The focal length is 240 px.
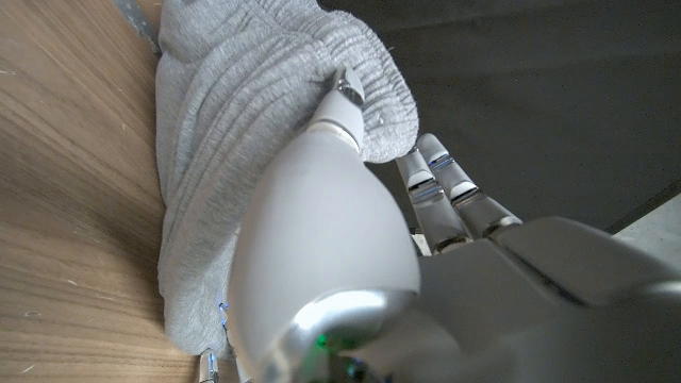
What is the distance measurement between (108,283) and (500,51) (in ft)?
1.824

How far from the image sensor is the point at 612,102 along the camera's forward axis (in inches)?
15.40

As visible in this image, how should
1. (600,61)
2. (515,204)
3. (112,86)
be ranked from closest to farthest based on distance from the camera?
(112,86)
(600,61)
(515,204)

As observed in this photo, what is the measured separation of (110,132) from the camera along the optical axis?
7.46 inches

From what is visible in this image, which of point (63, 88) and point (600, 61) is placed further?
point (600, 61)

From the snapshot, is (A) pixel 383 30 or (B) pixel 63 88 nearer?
(B) pixel 63 88

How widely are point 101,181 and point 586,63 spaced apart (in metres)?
0.614

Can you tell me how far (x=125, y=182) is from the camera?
0.663ft

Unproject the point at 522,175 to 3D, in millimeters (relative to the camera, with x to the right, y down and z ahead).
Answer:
(422, -59, 548)

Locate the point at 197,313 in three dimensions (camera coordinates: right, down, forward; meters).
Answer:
(-0.134, 0.095, 0.220)

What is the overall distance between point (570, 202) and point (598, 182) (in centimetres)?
7.0

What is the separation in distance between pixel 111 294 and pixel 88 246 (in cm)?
4.3

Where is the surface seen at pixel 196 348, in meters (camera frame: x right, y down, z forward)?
(-0.159, 0.147, 0.258)

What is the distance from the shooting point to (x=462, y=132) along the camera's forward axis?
1.639 ft

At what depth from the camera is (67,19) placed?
0.162 m

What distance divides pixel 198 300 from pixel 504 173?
0.637 meters

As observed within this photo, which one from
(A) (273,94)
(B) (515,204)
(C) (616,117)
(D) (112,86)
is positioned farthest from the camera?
(B) (515,204)

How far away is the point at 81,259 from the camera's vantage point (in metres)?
0.179

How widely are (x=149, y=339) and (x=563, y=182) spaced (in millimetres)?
778

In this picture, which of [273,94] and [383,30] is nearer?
[273,94]

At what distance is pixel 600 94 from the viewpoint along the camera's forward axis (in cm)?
38.5

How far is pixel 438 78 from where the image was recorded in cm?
42.5

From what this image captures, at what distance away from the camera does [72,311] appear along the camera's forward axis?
17.6 cm
